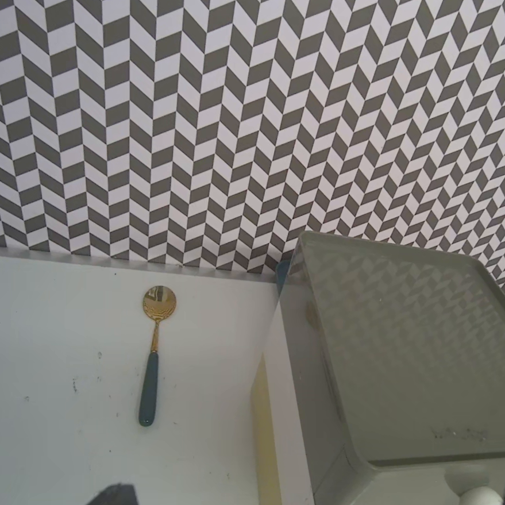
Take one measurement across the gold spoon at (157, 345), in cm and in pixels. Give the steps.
Actual span ≈ 16.4 cm
Edges: (155, 413), (160, 285)
Apparent span = √((160 − 155)² + (413 − 285)²) = 128 px
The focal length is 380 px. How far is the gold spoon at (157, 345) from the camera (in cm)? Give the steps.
Distance = focal length × actual span ÷ apparent span = 380 × 16.4 ÷ 128 = 48.7 cm
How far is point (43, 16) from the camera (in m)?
0.382
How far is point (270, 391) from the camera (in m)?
0.387
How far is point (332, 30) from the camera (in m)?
0.447
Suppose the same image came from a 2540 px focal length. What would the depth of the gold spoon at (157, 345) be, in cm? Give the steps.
Distance = focal length × actual span ÷ apparent span = 2540 × 16.4 ÷ 128 = 325.4 cm
